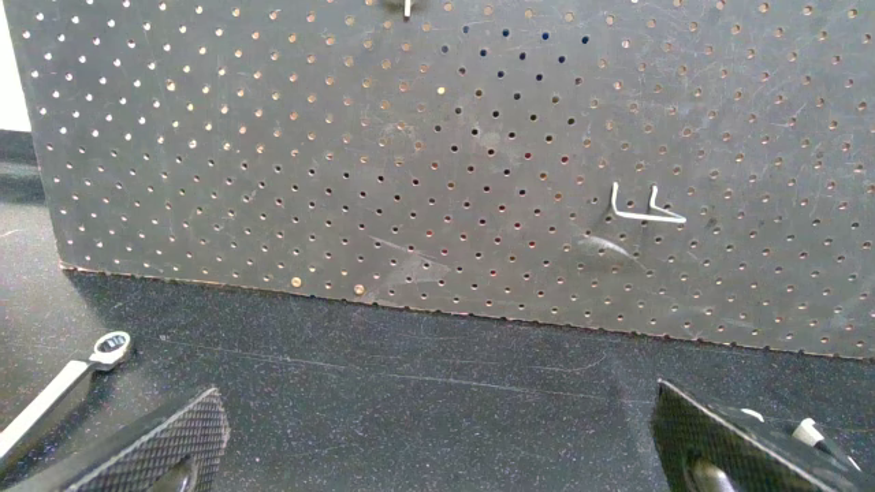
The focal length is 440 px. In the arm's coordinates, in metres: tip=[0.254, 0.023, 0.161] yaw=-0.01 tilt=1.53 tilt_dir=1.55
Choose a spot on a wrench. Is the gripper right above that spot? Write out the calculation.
Wrench: pixel (114, 343)
Where the gripper would land: below the picture
Gap right in the picture ≈ -0.219 m
Gap up in the picture ≈ 0.157 m
Picture right, in the arm's axes = (cos(yaw), sin(yaw)) = (cos(-0.01), sin(-0.01)) = (1.000, -0.010)
Picture up, in the arm's axes = (-sin(yaw), cos(yaw)) = (0.010, 1.000)
Move = gap right × picture right + gap up × picture up = -0.219 × (1.000, -0.010) + 0.157 × (0.010, 1.000) = (-0.217, 0.159) m
New position = tip + move = (0.254, 0.023) + (-0.217, 0.159) = (0.037, 0.182) m
Distance to move = √((-0.217)² + 0.159²) = 0.269 m
Lined up (within 0.02 m)? 0.269 ≥ 0.02, so no
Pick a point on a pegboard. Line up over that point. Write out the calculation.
Pegboard: pixel (326, 149)
Where the gripper would land: below the picture
Gap right in the picture ≈ -0.087 m
Gap up in the picture ≈ 0.248 m
Picture right, in the arm's axes = (cos(yaw), sin(yaw)) = (cos(-0.01), sin(-0.01)) = (1.000, -0.010)
Picture up, in the arm's axes = (-sin(yaw), cos(yaw)) = (0.010, 1.000)
Move = gap right × picture right + gap up × picture up = -0.087 × (1.000, -0.010) + 0.248 × (0.010, 1.000) = (-0.085, 0.249) m
New position = tip + move = (0.254, 0.023) + (-0.085, 0.249) = (0.169, 0.272) m
Distance to move = √((-0.085)² + 0.249²) = 0.263 m
Lined up to begin with (within 0.02 m)? 0.263 ≥ 0.02, so no
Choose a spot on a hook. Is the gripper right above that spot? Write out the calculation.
Hook: pixel (670, 217)
Where the gripper would land: below the picture
Gap right in the picture ≈ 0.164 m
Gap up in the picture ≈ 0.227 m
Picture right, in the arm's axes = (cos(yaw), sin(yaw)) = (cos(-0.01), sin(-0.01)) = (1.000, -0.010)
Picture up, in the arm's axes = (-sin(yaw), cos(yaw)) = (0.010, 1.000)
Move = gap right × picture right + gap up × picture up = 0.164 × (1.000, -0.010) + 0.227 × (0.010, 1.000) = (0.166, 0.225) m
New position = tip + move = (0.254, 0.023) + (0.166, 0.225) = (0.420, 0.248) m
Distance to move = √(0.166² + 0.225²) = 0.280 m
Lined up (within 0.02 m)? 0.280 ≥ 0.02, so no
